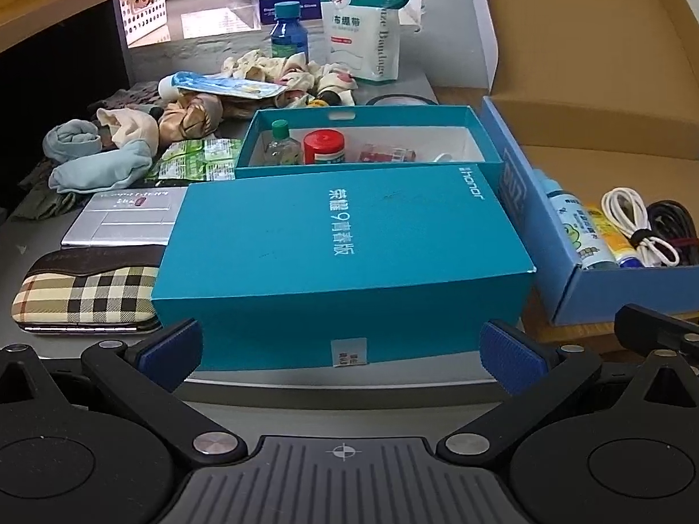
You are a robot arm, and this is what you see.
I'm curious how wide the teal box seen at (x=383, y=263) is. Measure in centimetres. 10.0 cm or so.
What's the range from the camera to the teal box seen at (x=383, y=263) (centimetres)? The depth is 17.5 cm.
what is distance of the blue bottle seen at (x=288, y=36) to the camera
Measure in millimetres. That's 455 mm.
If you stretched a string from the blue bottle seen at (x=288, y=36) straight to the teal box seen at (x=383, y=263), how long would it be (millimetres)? Straight line: 368 mm.
